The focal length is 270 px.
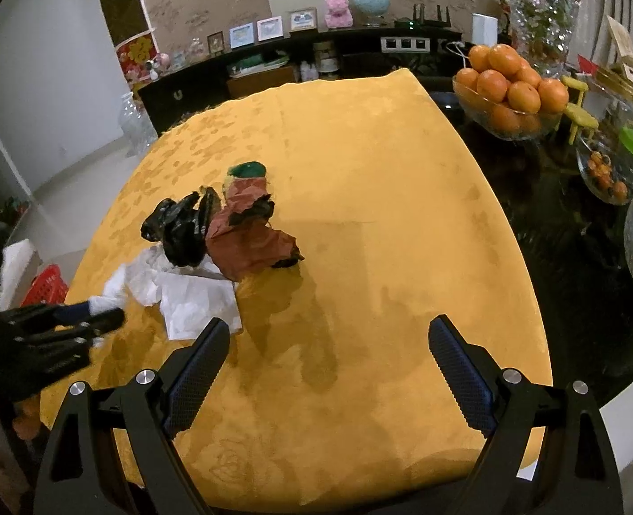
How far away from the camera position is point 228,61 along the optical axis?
1059mm

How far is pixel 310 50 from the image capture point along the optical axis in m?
1.129

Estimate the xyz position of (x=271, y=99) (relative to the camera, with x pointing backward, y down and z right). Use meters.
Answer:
(-0.498, -0.325, -0.096)

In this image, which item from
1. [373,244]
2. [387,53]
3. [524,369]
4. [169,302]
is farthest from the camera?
[387,53]

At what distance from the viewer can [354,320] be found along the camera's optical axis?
0.191 meters

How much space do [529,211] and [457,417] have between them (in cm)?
22.5

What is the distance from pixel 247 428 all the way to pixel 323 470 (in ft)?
0.188

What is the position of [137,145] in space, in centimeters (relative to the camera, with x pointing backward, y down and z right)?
(-153.4, -77.6, -128.8)

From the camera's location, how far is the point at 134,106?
1358 mm

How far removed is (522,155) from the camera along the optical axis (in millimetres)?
287

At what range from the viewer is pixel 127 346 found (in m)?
0.203

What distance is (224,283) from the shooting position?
0.216 m

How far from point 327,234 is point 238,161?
0.645 feet

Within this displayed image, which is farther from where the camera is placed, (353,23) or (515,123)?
(353,23)

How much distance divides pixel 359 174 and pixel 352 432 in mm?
248

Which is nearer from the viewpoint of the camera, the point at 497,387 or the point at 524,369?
the point at 497,387

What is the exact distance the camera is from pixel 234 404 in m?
0.166

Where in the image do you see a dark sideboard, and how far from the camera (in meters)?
(191, 91), 1.119 meters
